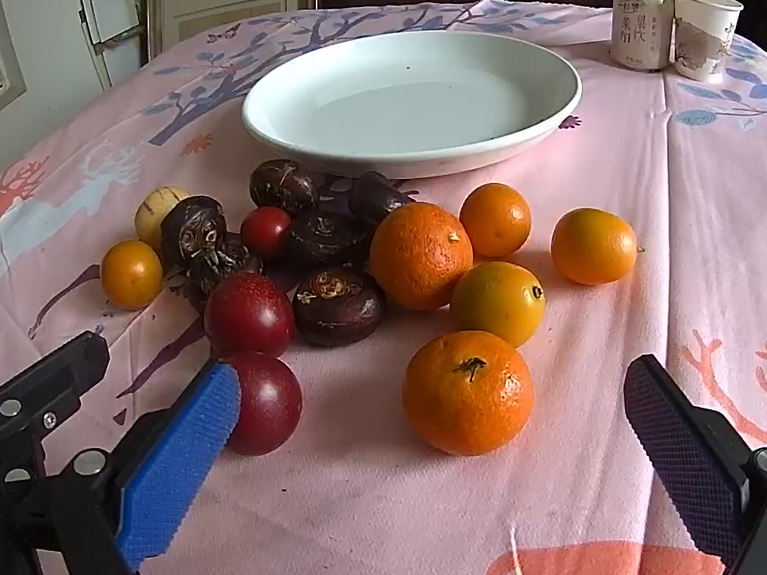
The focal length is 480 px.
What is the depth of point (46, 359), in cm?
10.1
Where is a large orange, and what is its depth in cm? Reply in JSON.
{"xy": [467, 394], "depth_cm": 14.2}
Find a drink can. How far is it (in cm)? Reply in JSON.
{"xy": [640, 3], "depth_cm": 39.7}
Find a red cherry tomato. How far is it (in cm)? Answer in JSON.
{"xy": [264, 228], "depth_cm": 23.8}
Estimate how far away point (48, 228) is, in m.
0.290
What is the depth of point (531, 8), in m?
0.620
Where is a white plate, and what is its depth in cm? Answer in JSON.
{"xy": [420, 102], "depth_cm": 38.1}
